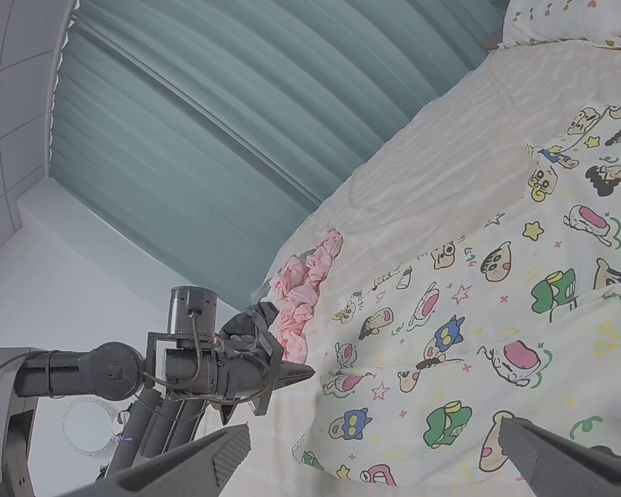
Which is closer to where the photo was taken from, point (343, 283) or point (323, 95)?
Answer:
point (343, 283)
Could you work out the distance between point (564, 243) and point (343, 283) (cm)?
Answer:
43.1 centimetres
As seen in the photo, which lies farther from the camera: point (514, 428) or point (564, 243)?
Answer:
point (564, 243)
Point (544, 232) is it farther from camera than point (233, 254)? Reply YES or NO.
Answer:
NO
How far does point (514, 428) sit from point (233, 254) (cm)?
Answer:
237.1 centimetres
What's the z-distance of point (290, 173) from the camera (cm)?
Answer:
173.5 centimetres
